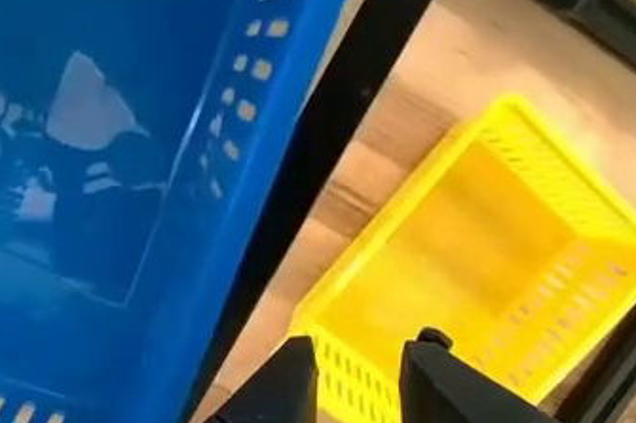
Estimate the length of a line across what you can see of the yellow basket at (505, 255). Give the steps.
Actual size ≈ 15.1 cm
Edge pixels: (345, 421), (590, 170)
Size in the image = √((590 − 345)² + (421 − 170)²) = 351 px
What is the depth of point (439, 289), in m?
0.322
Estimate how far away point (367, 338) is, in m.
0.326
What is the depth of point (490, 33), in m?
0.288
